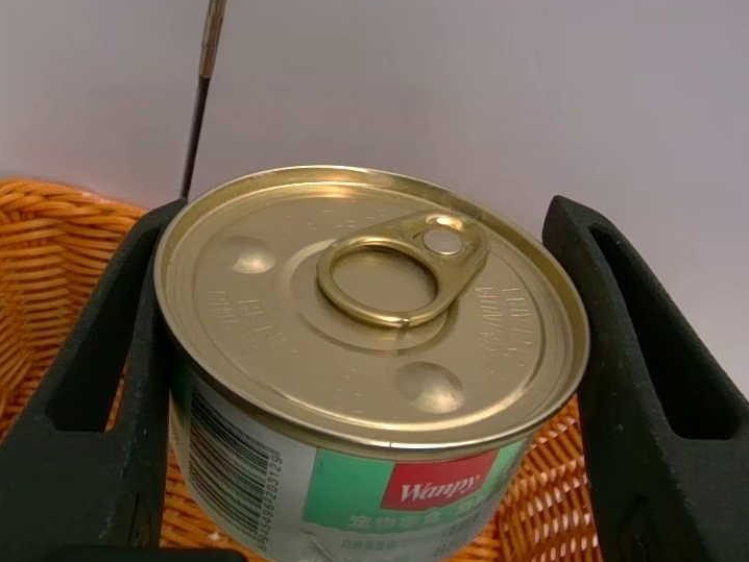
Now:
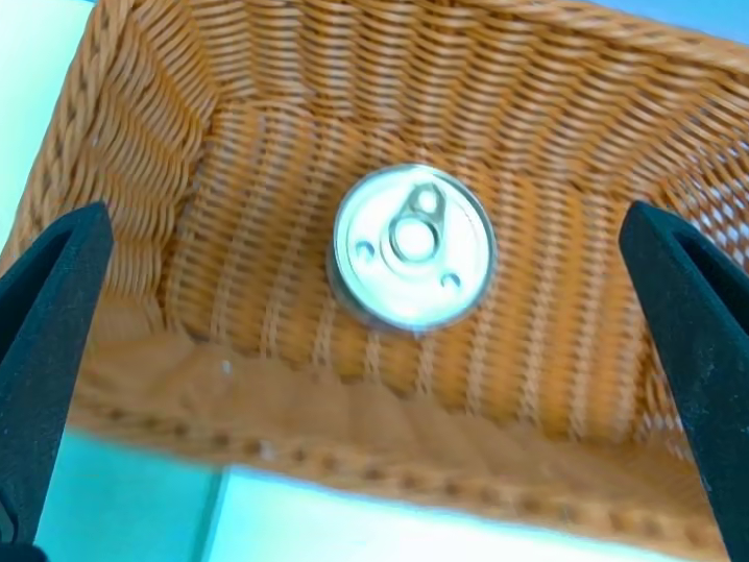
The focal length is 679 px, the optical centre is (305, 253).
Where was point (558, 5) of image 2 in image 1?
hidden
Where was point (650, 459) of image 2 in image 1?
out of view
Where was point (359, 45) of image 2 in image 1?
hidden
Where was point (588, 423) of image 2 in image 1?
out of view
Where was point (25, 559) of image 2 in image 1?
on the gripper
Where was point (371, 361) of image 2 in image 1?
out of view
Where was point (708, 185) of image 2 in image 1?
[535, 466]
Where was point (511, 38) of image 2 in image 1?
hidden
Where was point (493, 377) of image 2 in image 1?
out of view
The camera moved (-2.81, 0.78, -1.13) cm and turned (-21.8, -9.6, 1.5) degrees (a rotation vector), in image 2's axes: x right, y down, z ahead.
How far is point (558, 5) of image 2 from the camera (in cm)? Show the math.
In image 1: hidden, so can't triangulate
Depth by eye ≈ 26.7 cm
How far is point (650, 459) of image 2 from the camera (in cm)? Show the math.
In image 1: out of view, so can't triangulate
Depth by eye ≈ 27.9 cm
